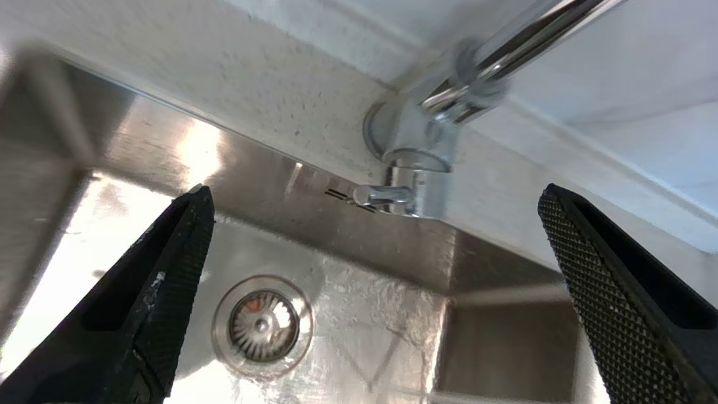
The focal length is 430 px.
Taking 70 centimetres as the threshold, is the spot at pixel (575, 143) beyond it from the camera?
Nope.
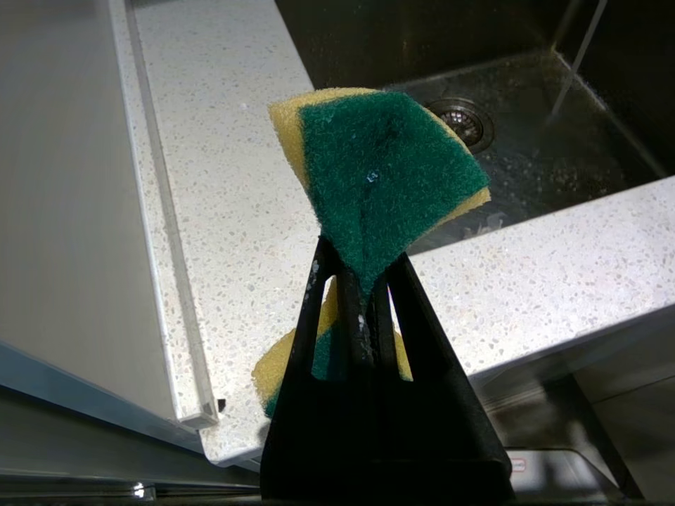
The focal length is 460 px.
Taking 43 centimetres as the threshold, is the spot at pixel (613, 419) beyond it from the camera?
Yep.
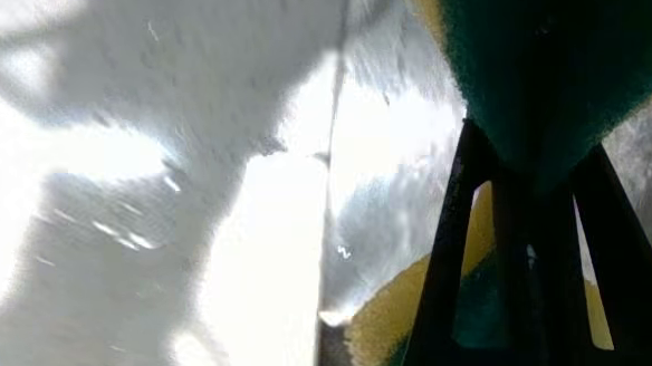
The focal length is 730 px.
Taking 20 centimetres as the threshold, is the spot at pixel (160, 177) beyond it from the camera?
Yep.
